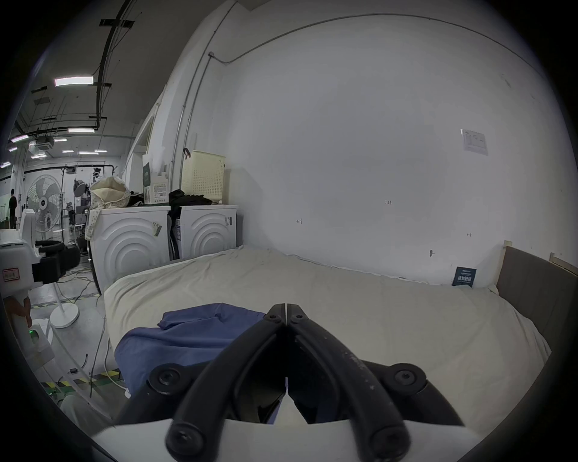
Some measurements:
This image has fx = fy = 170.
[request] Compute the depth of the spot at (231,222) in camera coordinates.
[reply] 1.260 metres.
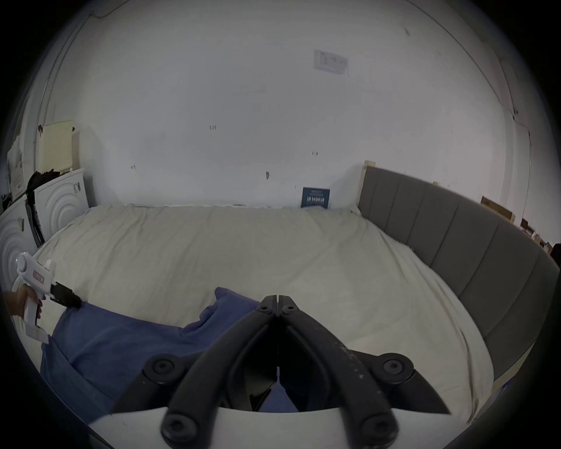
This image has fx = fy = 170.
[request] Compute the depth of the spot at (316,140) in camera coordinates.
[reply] 0.876 metres.
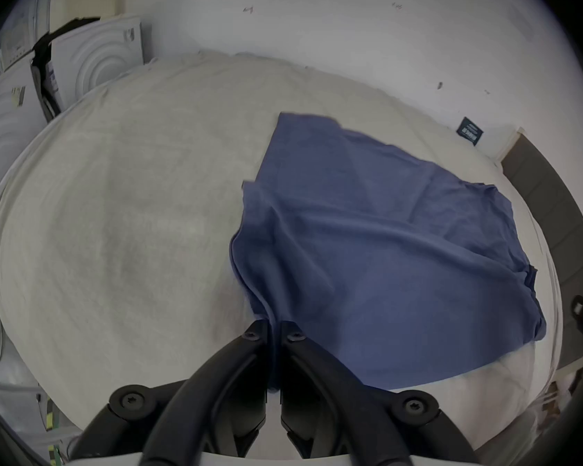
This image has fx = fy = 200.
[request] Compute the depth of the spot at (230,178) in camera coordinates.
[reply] 0.185 metres.
